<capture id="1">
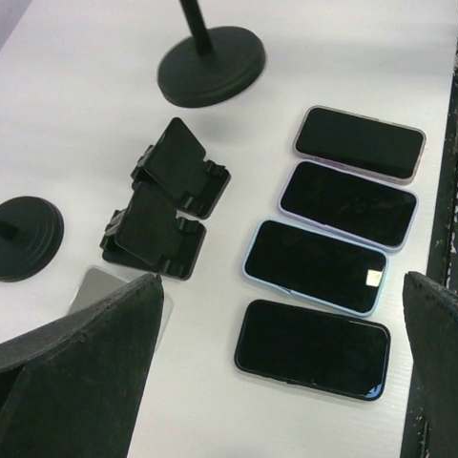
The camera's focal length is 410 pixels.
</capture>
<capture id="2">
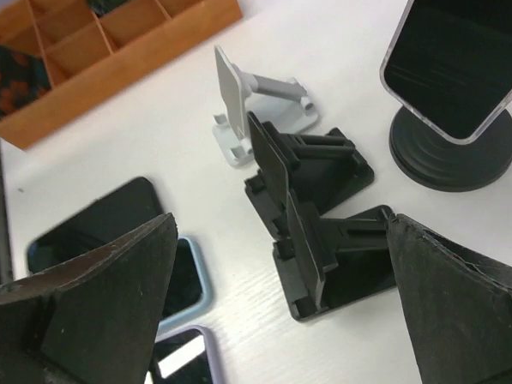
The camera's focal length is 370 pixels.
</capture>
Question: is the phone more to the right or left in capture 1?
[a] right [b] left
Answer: a

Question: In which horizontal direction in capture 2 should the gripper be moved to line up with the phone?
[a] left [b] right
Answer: b

